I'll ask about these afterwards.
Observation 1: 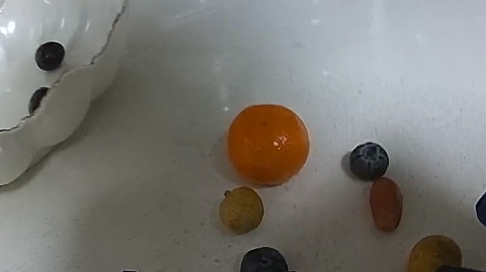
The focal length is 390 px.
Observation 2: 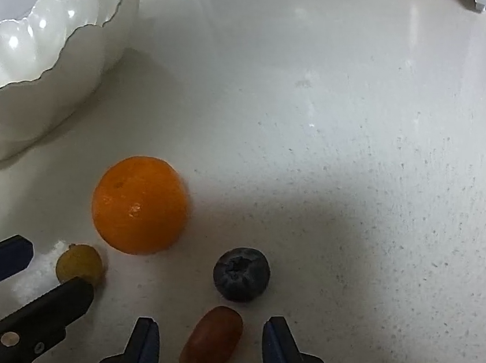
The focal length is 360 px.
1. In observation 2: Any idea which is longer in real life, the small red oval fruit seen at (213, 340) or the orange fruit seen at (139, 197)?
orange fruit
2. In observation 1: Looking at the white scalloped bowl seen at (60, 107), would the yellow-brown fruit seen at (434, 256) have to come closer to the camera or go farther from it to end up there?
farther
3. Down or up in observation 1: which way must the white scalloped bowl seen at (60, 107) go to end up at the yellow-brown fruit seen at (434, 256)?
down
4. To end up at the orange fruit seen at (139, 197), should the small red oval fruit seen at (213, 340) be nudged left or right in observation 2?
left
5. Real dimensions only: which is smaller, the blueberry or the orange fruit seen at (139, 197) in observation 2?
blueberry
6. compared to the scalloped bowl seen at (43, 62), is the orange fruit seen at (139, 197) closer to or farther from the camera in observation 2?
closer
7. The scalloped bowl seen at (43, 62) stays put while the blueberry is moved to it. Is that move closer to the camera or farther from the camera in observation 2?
farther
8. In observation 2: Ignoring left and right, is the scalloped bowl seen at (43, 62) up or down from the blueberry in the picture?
up
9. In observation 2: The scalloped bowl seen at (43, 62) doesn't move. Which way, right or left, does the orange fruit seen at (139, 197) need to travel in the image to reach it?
left
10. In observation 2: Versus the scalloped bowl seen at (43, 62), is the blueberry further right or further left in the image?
right
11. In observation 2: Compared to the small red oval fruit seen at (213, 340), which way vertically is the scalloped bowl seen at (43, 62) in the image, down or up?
up
